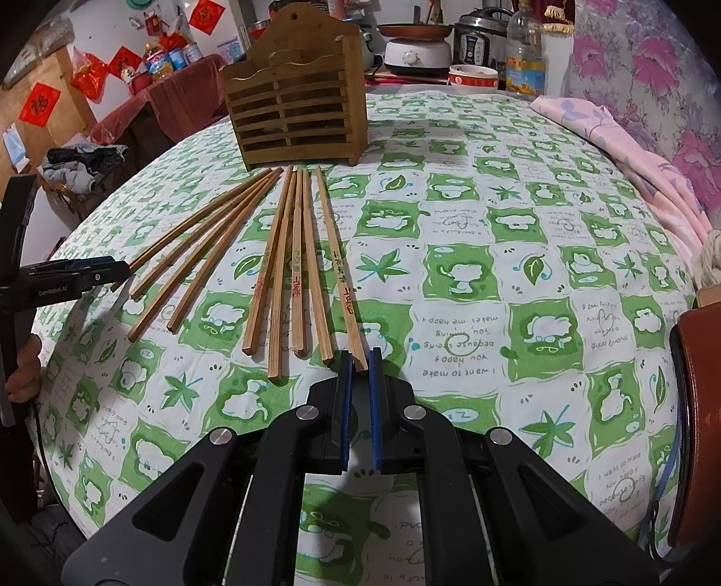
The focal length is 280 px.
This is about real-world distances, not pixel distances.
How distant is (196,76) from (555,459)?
7.661 ft

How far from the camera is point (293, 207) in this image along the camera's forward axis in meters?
0.220

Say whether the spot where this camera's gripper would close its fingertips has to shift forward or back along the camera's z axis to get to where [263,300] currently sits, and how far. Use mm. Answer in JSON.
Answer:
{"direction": "forward", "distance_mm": 28}

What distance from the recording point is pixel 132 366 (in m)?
0.133

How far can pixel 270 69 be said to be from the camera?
199 mm

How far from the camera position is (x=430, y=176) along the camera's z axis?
0.747 feet

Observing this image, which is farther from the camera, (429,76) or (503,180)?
(429,76)

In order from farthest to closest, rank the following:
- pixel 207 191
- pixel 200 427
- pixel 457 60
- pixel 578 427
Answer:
1. pixel 457 60
2. pixel 207 191
3. pixel 200 427
4. pixel 578 427

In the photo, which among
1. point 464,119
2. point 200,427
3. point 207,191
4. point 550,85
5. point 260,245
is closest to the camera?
point 200,427

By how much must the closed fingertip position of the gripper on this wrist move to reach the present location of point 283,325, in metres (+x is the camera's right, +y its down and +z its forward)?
(-0.044, -0.017, 0.018)

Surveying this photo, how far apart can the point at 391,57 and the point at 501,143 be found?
0.681 metres

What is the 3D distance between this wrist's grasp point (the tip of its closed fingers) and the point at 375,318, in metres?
0.026

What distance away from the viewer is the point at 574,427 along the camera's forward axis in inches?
3.47

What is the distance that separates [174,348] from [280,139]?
9.43 inches

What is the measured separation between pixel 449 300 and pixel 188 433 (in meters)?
0.155

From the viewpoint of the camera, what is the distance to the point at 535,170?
0.756ft

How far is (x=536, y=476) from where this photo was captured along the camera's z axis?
1.81 inches

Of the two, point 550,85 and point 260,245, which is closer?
point 260,245

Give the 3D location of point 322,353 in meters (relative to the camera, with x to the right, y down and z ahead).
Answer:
(-0.018, 0.031, 0.129)

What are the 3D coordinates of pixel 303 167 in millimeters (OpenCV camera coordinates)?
(-62, -131, 275)

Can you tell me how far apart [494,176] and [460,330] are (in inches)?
6.75

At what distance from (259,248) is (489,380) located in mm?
173

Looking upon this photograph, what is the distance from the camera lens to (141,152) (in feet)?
4.975

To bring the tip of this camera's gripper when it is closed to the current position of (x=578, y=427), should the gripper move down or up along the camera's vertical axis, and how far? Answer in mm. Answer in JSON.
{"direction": "down", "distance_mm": 28}

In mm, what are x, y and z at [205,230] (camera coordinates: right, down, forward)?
(-143, -54, 222)

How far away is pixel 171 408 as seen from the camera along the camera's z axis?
115 mm

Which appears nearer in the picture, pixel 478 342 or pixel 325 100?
pixel 478 342
